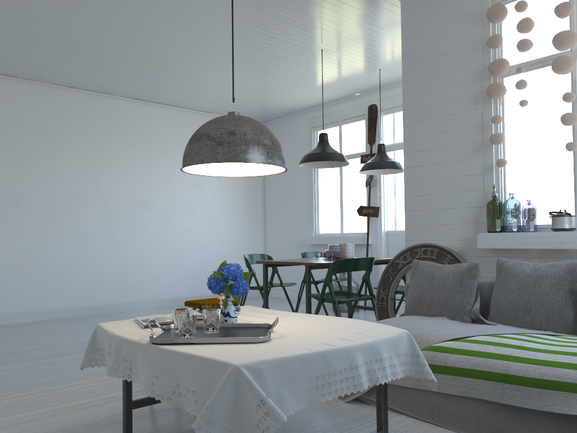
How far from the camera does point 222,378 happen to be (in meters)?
2.00

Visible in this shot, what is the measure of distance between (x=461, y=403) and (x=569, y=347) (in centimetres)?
71

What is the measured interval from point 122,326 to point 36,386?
1.90 meters

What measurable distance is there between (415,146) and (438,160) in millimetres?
310

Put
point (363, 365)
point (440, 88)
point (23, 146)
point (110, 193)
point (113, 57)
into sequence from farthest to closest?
point (110, 193) > point (23, 146) > point (113, 57) > point (440, 88) > point (363, 365)

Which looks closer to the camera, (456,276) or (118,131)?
(456,276)

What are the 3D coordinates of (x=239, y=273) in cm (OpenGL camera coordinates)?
(-27, -26, -273)

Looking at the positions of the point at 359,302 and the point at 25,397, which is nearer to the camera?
the point at 25,397

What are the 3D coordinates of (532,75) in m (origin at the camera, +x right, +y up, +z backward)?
(2.07, 1.27, -4.23)

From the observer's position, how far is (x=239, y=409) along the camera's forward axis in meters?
1.97

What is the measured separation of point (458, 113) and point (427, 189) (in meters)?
0.77

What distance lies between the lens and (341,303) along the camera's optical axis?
510cm

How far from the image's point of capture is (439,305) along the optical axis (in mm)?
4010

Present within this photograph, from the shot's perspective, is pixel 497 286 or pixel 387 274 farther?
pixel 387 274

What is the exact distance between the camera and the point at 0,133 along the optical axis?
7.36 meters

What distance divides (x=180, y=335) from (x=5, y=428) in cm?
173

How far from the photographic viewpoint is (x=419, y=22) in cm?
499

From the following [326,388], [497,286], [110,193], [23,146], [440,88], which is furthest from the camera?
[110,193]

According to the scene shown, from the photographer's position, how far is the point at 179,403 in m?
2.19

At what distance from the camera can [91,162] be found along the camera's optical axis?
8.23 meters

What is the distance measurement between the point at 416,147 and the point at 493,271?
1429mm

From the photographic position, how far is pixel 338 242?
8756 millimetres

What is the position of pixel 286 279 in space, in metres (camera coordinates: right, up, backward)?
(-0.04, -1.09, -10.05)
